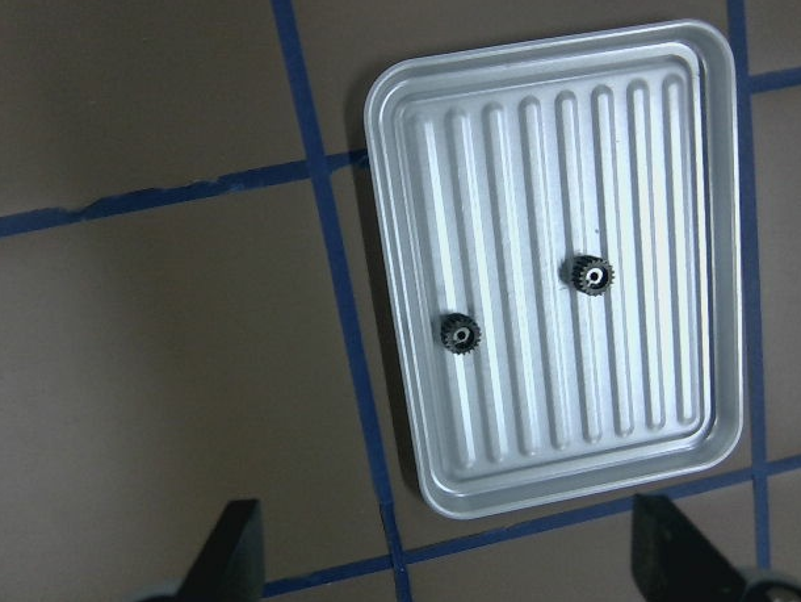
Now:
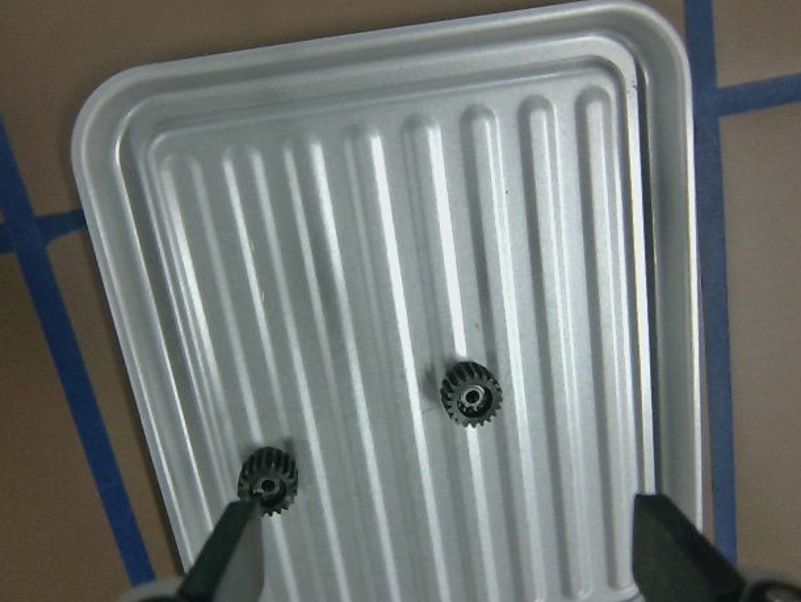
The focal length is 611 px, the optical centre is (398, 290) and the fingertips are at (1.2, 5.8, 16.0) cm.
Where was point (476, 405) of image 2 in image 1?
[597, 282]
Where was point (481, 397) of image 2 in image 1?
[600, 276]
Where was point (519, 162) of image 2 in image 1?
[626, 122]
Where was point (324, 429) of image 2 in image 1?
[494, 300]
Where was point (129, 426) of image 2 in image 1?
[369, 297]
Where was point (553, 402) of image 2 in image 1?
[643, 284]
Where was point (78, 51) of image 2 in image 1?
[362, 51]
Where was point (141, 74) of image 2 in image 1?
[406, 64]
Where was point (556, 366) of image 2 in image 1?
[645, 259]
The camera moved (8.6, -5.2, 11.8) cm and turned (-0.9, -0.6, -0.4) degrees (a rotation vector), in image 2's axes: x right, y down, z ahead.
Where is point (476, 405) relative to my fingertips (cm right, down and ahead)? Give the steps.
Match in image 1: (597, 282)
Lens distortion: small
Corrected for the turn = (597, 282) rotated by (0.9, 0.6, 0.4) degrees = (604, 274)
Shift in y = 274 - 405 = -131 px
Pixels from centre = 274 - 290 = -16 px
Depth = (focal length · move down - pixels from centre · move ahead) / shift = (611 · (-5.2) - (-16) · 11.8) / (-131) = (-3177.2 - (-188.8)) / (-131) = -2988.4 / (-131) = 22.8 cm
Right of the camera = (x - centre x) · depth / focal length = (476 - 398) · 22.8 / 611 = 2.9 cm
Down from the camera = (y - centre y) · depth / focal length = (405 - 290) · 22.8 / 611 = 4.3 cm
Offset = (right, down, depth) - fingertips = (2.9, 4.3, 22.8) - (1.2, 5.8, 16.0) = (1.7, -1.5, 6.8) cm
If I closed now, would that point be between the fingertips? no
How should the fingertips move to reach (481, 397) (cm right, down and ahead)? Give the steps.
Match in image 1: (600, 276)
Lens distortion: small
Corrected for the turn = (600, 276) rotated by (0.9, 0.6, 0.4) degrees = (607, 268)
Shift in y = 268 - 397 = -129 px
Pixels from centre = 268 - 290 = -22 px
Depth = (focal length · move down - pixels from centre · move ahead) / shift = (611 · (-5.2) - (-22) · 11.8) / (-129) = (-3177.2 - (-259.6)) / (-129) = -2917.6 / (-129) = 22.6 cm
Right of the camera = (x - centre x) · depth / focal length = (481 - 398) · 22.6 / 611 = 3.1 cm
Down from the camera = (y - centre y) · depth / focal length = (397 - 290) · 22.6 / 611 = 4.0 cm
Offset = (right, down, depth) - fingertips = (3.1, 4.0, 22.6) - (1.2, 5.8, 16.0) = (1.9, -1.8, 6.6) cm
If I closed now, would that point be between the fingertips? no
